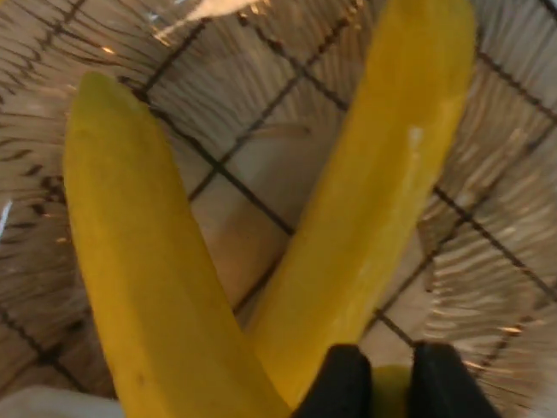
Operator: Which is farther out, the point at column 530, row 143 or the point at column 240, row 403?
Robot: The point at column 530, row 143, by depth.
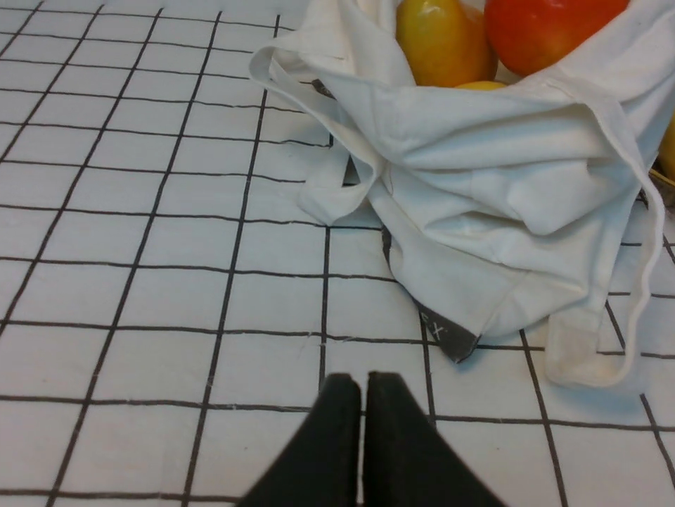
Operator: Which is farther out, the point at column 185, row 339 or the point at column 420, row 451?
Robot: The point at column 185, row 339, by depth.
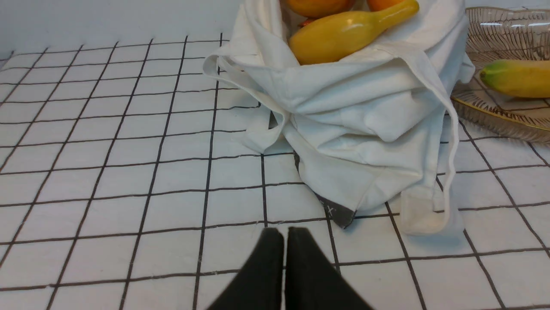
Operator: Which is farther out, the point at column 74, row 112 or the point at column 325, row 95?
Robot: The point at column 74, row 112, by depth.
